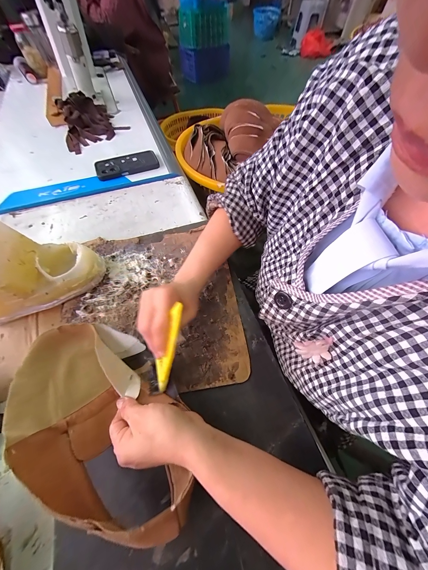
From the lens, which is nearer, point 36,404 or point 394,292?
point 394,292

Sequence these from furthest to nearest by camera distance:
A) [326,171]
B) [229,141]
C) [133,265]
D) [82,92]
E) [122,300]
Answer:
[82,92] → [229,141] → [133,265] → [122,300] → [326,171]

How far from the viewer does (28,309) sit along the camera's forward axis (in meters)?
0.327

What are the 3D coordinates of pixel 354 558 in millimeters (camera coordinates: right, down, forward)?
(90, 177, 130)

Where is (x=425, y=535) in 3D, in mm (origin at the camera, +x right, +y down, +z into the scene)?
(126, 149, 120)

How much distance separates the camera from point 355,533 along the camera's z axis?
0.455 ft

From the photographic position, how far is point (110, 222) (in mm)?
471

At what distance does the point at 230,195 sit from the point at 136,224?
10.35 inches

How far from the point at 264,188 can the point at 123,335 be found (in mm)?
276

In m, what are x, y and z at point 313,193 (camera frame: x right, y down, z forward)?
(0.100, -0.093, 0.203)

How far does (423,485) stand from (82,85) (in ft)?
3.775

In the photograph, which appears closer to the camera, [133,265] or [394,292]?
[394,292]

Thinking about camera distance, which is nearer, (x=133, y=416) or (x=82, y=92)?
(x=133, y=416)

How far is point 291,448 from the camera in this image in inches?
9.65

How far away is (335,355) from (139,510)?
0.860 ft

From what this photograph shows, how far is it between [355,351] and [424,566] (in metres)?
0.122

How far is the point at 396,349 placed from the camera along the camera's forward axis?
0.142 meters

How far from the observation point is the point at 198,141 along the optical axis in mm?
598

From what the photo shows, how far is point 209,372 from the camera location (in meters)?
0.284

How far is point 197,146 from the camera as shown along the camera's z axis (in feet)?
1.962

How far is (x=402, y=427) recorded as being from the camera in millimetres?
133

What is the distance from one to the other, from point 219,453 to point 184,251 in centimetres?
30.7

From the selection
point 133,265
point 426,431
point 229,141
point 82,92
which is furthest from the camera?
point 82,92
